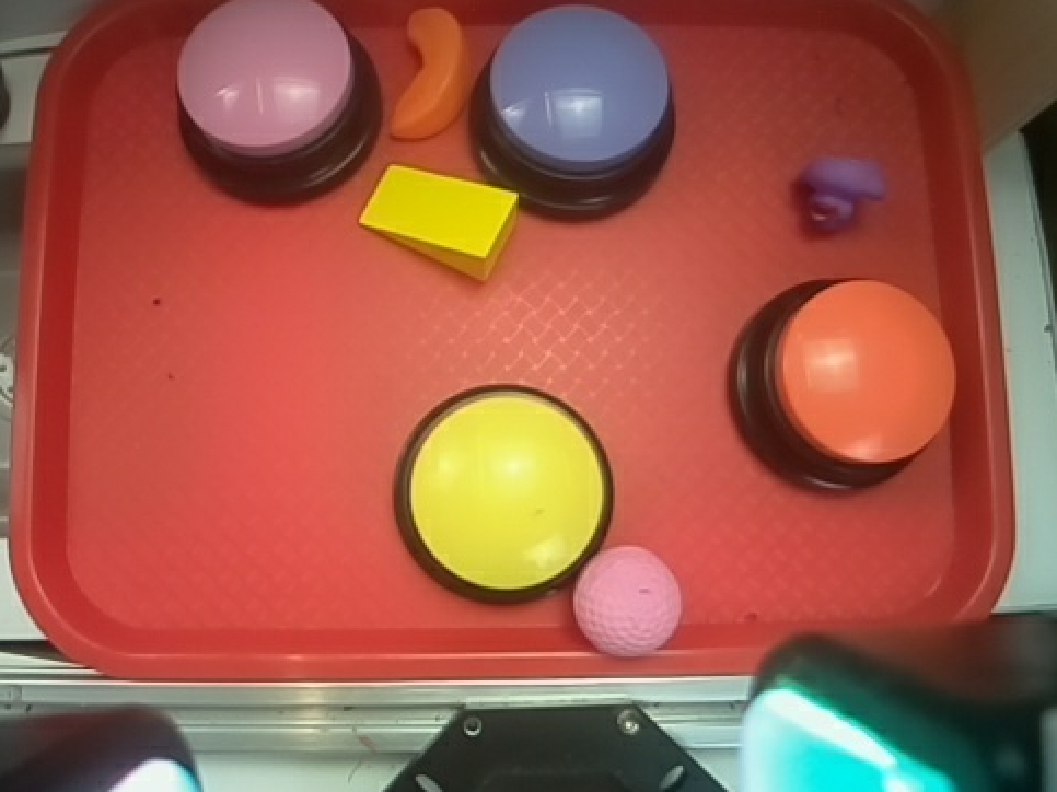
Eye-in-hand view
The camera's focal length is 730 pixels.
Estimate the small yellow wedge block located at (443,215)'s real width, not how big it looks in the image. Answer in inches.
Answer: 1.3 in
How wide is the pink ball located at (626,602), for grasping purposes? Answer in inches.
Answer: 1.6 in
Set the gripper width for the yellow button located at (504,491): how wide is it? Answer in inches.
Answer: 3.2 in
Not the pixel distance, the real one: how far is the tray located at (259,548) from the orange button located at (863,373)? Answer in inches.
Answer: 9.7 in
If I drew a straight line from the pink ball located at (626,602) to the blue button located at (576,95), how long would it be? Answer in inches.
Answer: 7.6 in
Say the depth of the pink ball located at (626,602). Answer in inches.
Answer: 10.6 in
